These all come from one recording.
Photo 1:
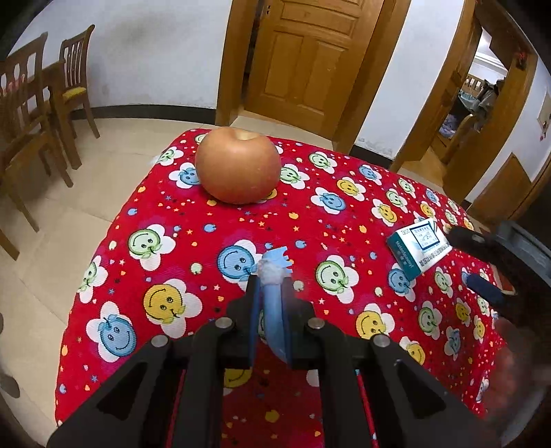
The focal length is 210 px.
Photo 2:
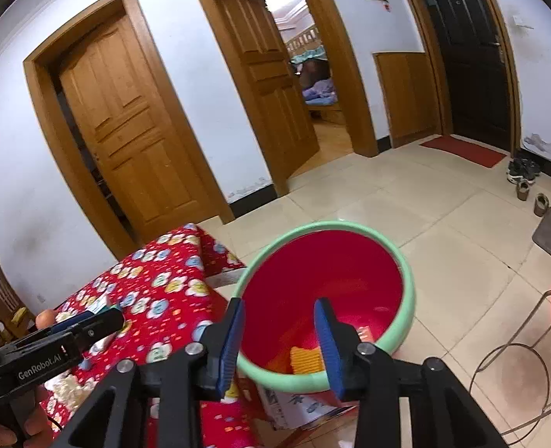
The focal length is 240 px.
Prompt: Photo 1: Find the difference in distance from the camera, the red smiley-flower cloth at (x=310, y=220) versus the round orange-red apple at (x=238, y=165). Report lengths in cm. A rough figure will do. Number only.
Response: 4

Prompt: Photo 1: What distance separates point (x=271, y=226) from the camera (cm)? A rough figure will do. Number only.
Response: 18

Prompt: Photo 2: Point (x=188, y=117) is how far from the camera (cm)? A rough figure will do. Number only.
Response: 133

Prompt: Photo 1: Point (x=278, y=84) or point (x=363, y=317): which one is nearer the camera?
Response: point (x=363, y=317)

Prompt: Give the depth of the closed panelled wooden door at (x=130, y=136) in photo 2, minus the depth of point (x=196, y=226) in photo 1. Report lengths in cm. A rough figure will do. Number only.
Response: 132

